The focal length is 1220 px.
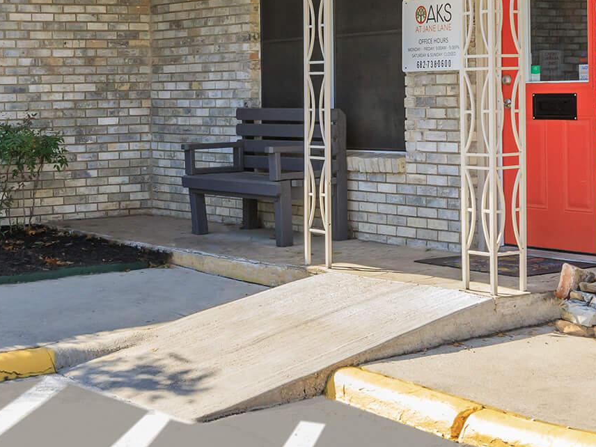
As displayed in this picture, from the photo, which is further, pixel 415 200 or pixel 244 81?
pixel 244 81

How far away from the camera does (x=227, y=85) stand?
39.8ft

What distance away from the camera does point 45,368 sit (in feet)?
23.5

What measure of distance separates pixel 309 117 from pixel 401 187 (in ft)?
4.30

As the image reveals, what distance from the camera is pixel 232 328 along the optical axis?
25.2 feet

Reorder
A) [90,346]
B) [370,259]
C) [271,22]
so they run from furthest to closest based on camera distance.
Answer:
[271,22] > [370,259] > [90,346]

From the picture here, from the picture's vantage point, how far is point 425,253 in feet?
31.7

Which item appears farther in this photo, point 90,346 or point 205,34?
point 205,34

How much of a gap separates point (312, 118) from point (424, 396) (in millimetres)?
3632

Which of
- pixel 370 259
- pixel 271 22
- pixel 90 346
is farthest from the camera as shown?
pixel 271 22

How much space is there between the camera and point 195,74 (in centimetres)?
1252

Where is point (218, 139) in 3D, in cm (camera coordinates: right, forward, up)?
(-81, 1230, 85)

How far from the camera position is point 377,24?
10377 millimetres

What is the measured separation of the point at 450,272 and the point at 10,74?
18.7 ft

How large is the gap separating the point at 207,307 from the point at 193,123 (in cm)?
429

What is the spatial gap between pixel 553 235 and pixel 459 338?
207 cm

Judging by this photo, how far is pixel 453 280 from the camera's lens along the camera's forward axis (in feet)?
27.2

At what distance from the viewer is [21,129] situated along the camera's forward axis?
1175 cm

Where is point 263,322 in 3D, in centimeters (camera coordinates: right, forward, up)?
(-22, 775, -61)

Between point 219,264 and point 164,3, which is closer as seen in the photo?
point 219,264

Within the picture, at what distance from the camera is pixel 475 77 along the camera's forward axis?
8.37 meters

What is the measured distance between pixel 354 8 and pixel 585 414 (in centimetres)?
539

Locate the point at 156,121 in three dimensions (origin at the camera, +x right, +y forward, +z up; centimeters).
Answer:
(-154, 1316, 111)
